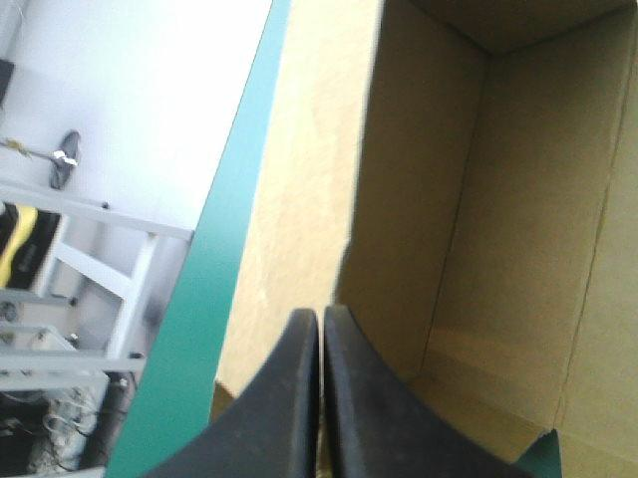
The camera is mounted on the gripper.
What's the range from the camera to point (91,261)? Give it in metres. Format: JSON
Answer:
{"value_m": 2.346}
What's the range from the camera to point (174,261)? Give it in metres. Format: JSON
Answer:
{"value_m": 2.121}
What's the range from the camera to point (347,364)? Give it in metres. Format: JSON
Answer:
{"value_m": 0.088}
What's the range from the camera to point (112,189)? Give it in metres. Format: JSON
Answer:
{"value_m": 2.778}
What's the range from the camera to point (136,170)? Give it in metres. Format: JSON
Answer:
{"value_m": 2.638}
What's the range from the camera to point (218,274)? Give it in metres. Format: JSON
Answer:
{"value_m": 0.611}
